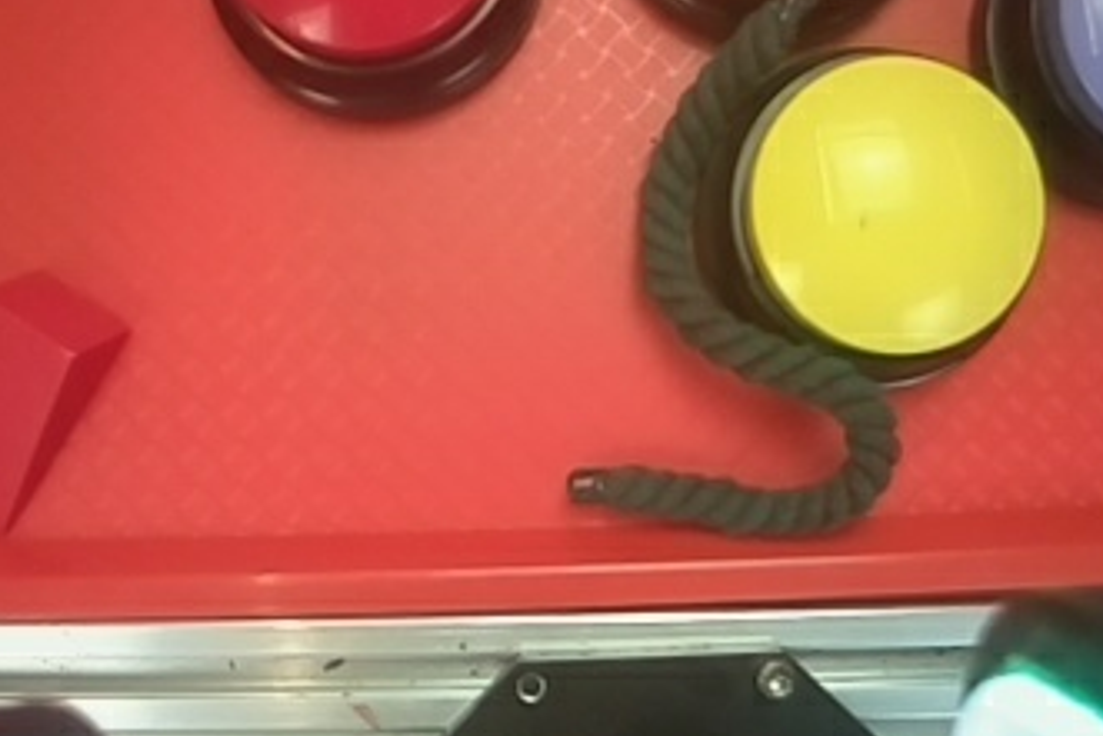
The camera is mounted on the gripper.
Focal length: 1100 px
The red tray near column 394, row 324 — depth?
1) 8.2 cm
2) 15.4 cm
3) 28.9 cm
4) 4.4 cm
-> 3)
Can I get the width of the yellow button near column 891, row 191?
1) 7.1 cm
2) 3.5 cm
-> 1)
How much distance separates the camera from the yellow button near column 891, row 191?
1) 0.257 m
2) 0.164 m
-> 1)
